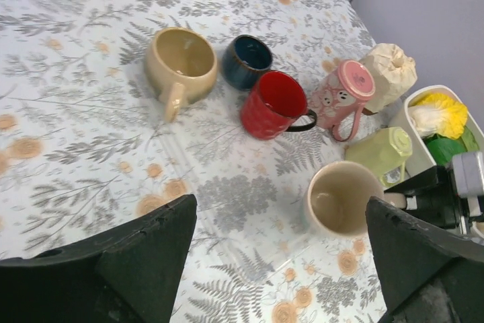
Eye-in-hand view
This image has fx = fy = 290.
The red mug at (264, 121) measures 11.0 centimetres across.
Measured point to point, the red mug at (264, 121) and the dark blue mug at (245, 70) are 9.6 centimetres apart.
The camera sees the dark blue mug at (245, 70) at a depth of 47.6 centimetres.
